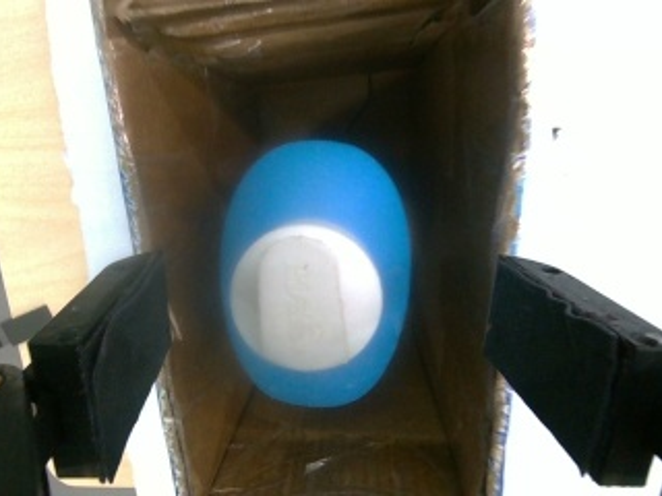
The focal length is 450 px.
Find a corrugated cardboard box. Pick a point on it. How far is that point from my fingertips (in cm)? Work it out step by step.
Where the fingertips would meet: pixel (322, 274), depth ≈ 11.2 cm
Corrugated cardboard box: pixel (243, 54), depth ≈ 17.3 cm
Forward = object depth − fingertip depth = 17.3 − 11.2 = 6.1 cm
Right of the fingertips ≈ -2.5 cm
Down from the fingertips ≈ -8.2 cm
Distance = √(forward² + right² + down²) = √(6.1² + (-2.5)² + (-8.2)²) = 10.5 cm
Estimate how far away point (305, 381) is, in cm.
11.7
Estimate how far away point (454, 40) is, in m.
0.15
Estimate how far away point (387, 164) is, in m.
0.27
